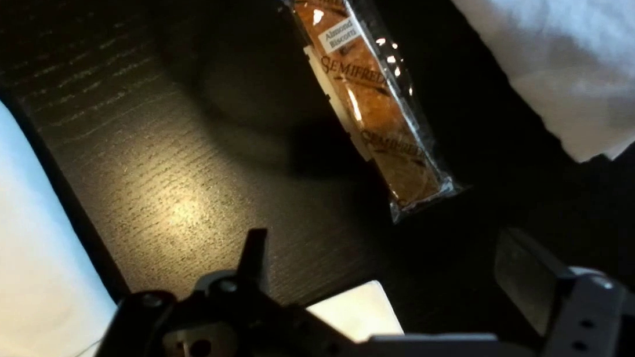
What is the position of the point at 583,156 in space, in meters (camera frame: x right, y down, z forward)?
(0.145, -0.012, 0.237)

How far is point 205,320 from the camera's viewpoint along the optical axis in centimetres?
11.0

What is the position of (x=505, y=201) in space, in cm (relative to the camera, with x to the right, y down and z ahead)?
(11.1, 1.4, 25.5)

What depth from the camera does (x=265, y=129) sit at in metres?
0.240

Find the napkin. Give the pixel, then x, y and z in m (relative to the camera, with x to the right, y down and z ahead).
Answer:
[362,310], at (0.028, 0.082, 0.262)

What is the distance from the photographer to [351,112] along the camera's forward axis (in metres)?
0.225

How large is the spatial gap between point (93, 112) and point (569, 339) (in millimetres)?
240

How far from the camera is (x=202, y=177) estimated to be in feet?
0.798

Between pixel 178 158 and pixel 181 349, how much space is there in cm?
15.0

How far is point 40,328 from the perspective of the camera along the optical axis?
0.228m

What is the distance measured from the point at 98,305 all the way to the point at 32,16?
16.1cm

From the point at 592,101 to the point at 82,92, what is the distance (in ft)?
0.878

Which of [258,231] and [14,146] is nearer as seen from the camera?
[258,231]

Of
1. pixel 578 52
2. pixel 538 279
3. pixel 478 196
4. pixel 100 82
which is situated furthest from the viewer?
pixel 478 196

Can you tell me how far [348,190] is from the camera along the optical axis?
248 millimetres

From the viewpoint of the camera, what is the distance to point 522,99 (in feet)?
0.797

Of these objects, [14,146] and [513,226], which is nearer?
[14,146]

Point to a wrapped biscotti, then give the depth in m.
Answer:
[366,94], 0.220 m

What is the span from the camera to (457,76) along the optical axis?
23.9 centimetres
